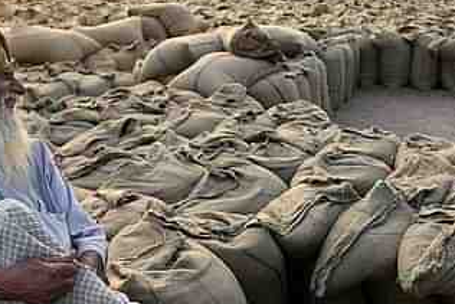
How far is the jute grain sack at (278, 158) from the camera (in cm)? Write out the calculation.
Endpoints: (246, 140), (296, 172)
Real size ≈ 29.9 cm
Size in pixels = √((296 - 246)² + (172 - 140)²) = 59 px
Focal length ≈ 640 px
Distance from the camera = focal length × real size / size in pixels = 640 × 29.9 / 59 = 324.3 cm
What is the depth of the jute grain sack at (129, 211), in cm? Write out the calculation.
Endpoints: (85, 206), (168, 206)
Real size ≈ 32.1 cm
Size in pixels = 168 - 85 = 83 px
Distance from the camera = focal length × real size / size in pixels = 640 × 32.1 / 83 = 247.5 cm
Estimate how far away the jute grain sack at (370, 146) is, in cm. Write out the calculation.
Endpoints: (338, 132), (397, 151)
Real size ≈ 33.8 cm
Size in pixels = √((397 - 338)² + (151 - 132)²) = 62 px
Distance from the camera = focal length × real size / size in pixels = 640 × 33.8 / 62 = 348.9 cm
